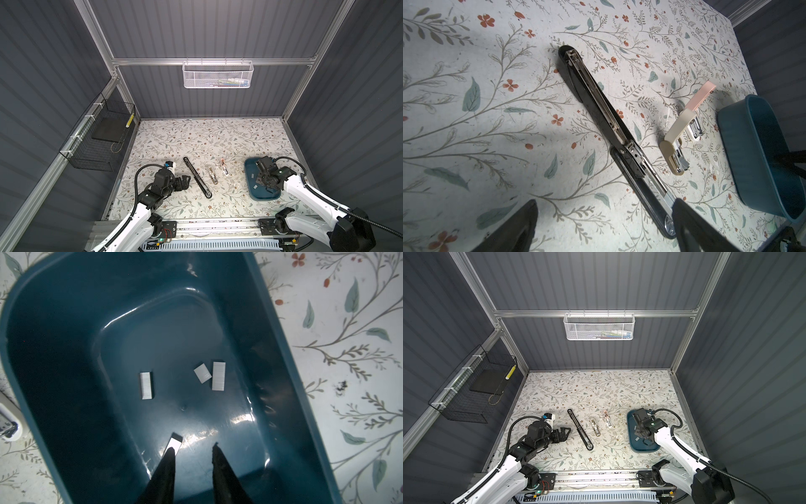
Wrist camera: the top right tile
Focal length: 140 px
Figure out the three-component gripper-frame offset to the long black stapler @ 610,130. [inches]
Answer: 0.4 to the right; 0.1 up; 3.9 forward
fingertips to the pink-and-white stapler @ 695,113, forward component along the gripper's pointing direction only? [inches]
Answer: 4.7
How far does the TCP still need to travel forward to reach the level of the beige stapler @ 674,142? [inches]
Answer: 5.0
Is the gripper to the left of the pink-and-white stapler @ 695,113 in the image? Reply YES or NO.
Answer: YES
left or right for the beige stapler @ 674,142
Answer: right
